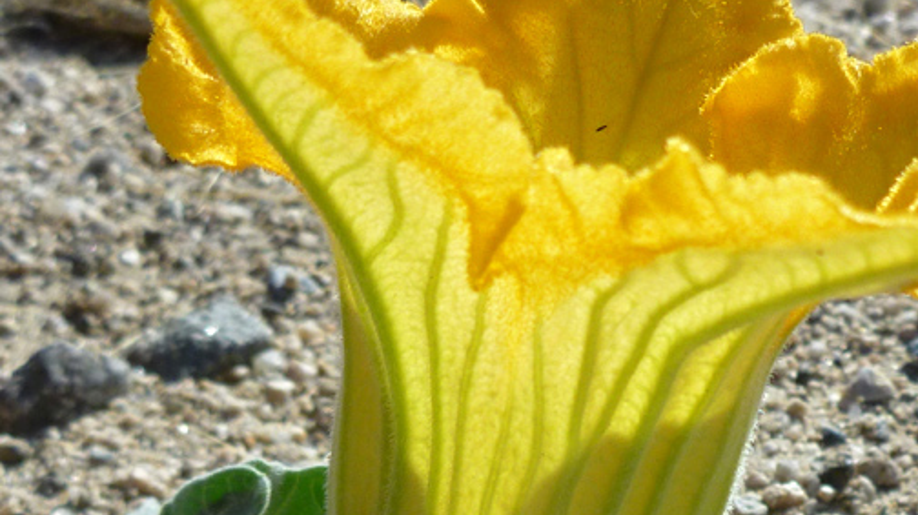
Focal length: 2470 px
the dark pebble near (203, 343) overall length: 2.2 cm
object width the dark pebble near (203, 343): 1.1 cm
